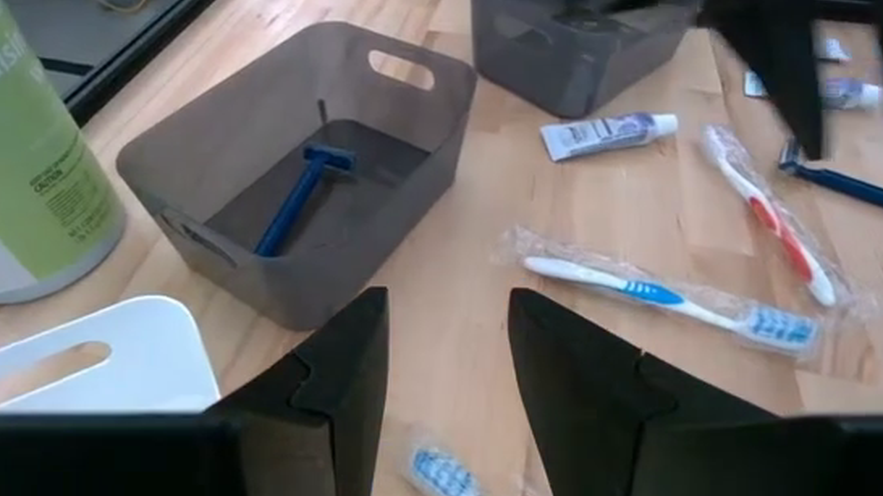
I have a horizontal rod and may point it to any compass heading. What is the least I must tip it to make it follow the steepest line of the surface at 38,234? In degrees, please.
90 deg
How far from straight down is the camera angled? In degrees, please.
39 deg
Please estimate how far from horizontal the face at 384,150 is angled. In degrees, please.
2 deg
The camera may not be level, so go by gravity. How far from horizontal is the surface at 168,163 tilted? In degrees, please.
86 deg
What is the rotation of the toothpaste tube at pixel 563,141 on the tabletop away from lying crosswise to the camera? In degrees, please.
3 deg
